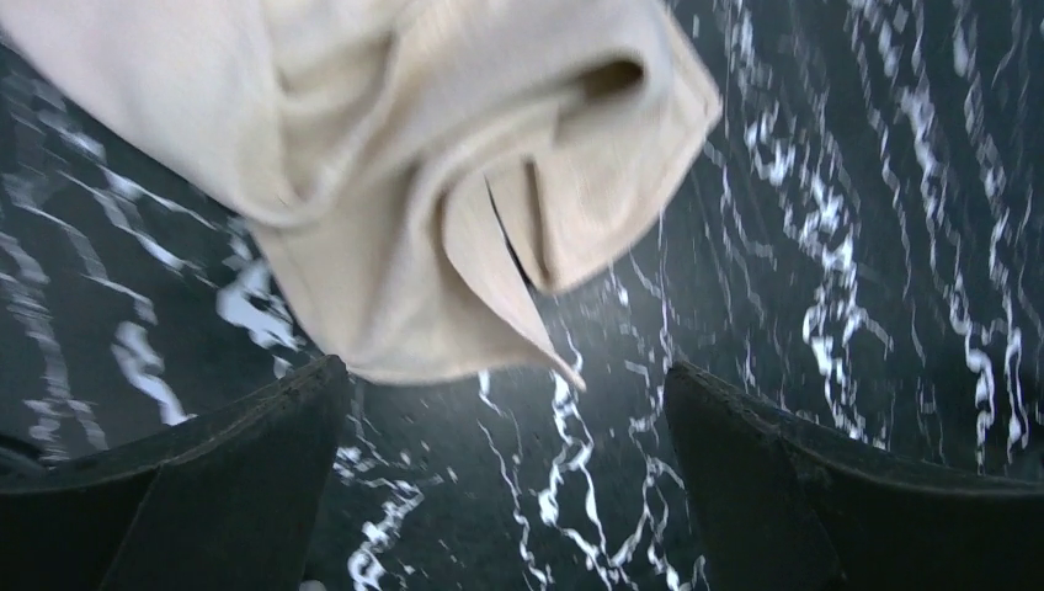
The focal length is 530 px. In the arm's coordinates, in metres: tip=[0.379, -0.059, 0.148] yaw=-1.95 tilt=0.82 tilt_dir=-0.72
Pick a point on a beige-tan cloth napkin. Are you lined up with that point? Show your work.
Beige-tan cloth napkin: at (353, 113)
Going straight down, the gripper lands at: (432, 315)
Offset right in the picture ≈ -0.030 m
Offset up in the picture ≈ 0.089 m
Picture right, in the arm's axes = (cos(yaw), sin(yaw)) = (cos(-1.95), sin(-1.95)) = (-0.370, -0.929)
Picture up, in the arm's axes = (-sin(yaw), cos(yaw)) = (0.929, -0.370)
Move = offset right * picture right + offset up * picture up = -0.030 * (-0.370, -0.929) + 0.089 * (0.929, -0.370) = (0.094, -0.005) m
New position = tip + move = (0.379, -0.059) + (0.094, -0.005) = (0.473, -0.064) m
Length of the move = sqrt(0.094^2 + (-0.005)^2) = 0.094 m
Lined up (within 0.02 m)? 0.094 >= 0.02, so no
